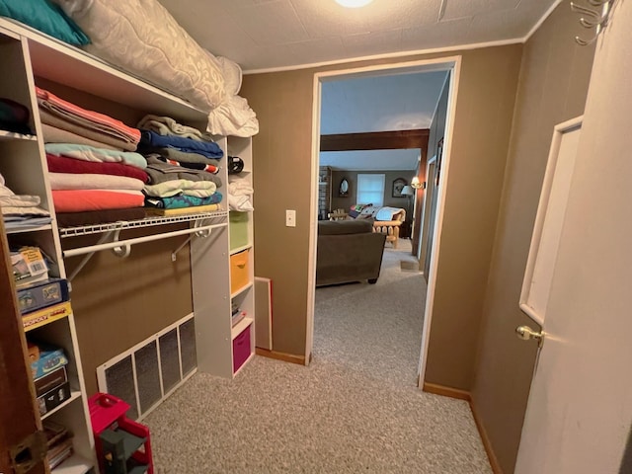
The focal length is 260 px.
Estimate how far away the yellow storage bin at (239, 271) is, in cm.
188.2
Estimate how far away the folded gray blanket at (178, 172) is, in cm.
119.0
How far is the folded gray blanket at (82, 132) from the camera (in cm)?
92.2
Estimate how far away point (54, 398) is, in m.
0.825
